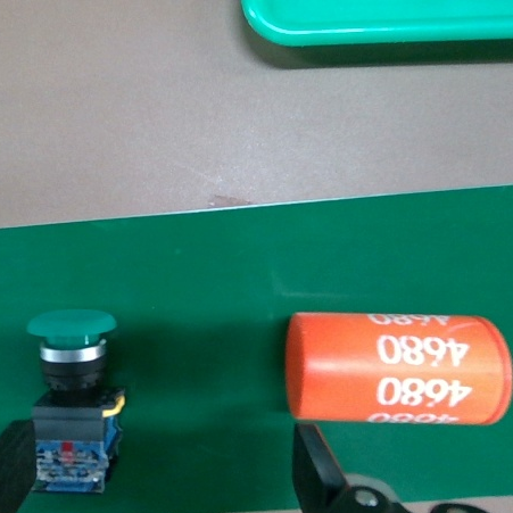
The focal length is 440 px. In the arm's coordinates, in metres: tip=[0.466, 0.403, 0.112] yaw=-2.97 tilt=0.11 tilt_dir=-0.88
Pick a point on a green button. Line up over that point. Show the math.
Green button: pixel (72, 387)
Going straight down, the gripper lands at: (179, 397)
Gap right in the image ≈ -0.044 m
Gap up in the image ≈ 0.012 m
Image right, in the arm's axes = (cos(yaw), sin(yaw)) = (cos(-2.97), sin(-2.97)) = (-0.985, -0.171)
Image up, in the arm's axes = (-sin(yaw), cos(yaw)) = (0.171, -0.985)
Move = gap right · image right + gap up · image up = -0.044 · (-0.985, -0.171) + 0.012 · (0.171, -0.985) = (0.045, -0.004) m
Goal = tip + move = (0.466, 0.403) + (0.045, -0.004) = (0.511, 0.399) m
Length of the move = √(0.045² + (-0.004)²) = 0.045 m
Lined up already (within 0.02 m)? 0.045 ≥ 0.02, so no
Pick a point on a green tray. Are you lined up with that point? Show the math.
Green tray: pixel (399, 29)
Going straight down, the gripper lands at: (179, 397)
Gap right in the image ≈ 0.123 m
Gap up in the image ≈ 0.195 m
Image right, in the arm's axes = (cos(yaw), sin(yaw)) = (cos(-2.97), sin(-2.97)) = (-0.985, -0.171)
Image up, in the arm's axes = (-sin(yaw), cos(yaw)) = (0.171, -0.985)
Move = gap right · image right + gap up · image up = 0.123 · (-0.985, -0.171) + 0.195 · (0.171, -0.985) = (-0.088, -0.213) m
Goal = tip + move = (0.466, 0.403) + (-0.088, -0.213) = (0.378, 0.190) m
Length of the move = √((-0.088)² + (-0.213)²) = 0.230 m
Lined up (within 0.02 m)? 0.230 ≥ 0.02, so no
